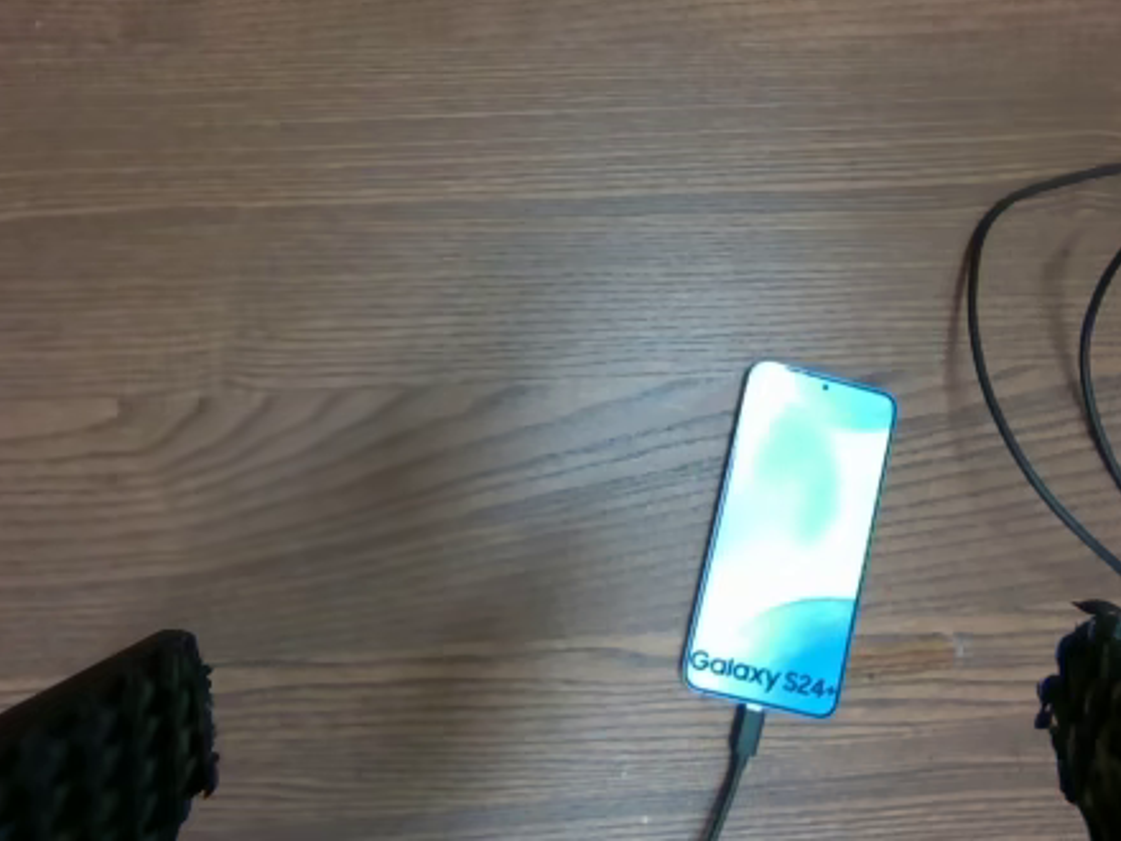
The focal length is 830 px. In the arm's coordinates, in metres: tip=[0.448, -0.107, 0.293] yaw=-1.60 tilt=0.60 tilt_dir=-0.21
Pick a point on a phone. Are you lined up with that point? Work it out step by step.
Phone: at (785, 569)
Where the gripper would land if lowered vertically: (530, 537)
Error right in the picture ~ 0.119 m
Error up in the picture ~ -0.015 m
Picture right, in the arm's axes = (cos(yaw), sin(yaw)) = (cos(-1.60), sin(-1.60)) = (-0.029, -1.000)
Picture up, in the arm's axes = (-sin(yaw), cos(yaw)) = (1.000, -0.029)
Move = error right * picture right + error up * picture up = 0.119 * (-0.029, -1.000) + (-0.015) * (1.000, -0.029) = (-0.018, -0.119) m
Target = tip + move = (0.448, -0.107) + (-0.018, -0.119) = (0.430, -0.226) m
Distance to move = sqrt((-0.018)**2 + (-0.119)**2) = 0.120 m
Lined up (within 0.02 m)? 0.120 >= 0.02, so no
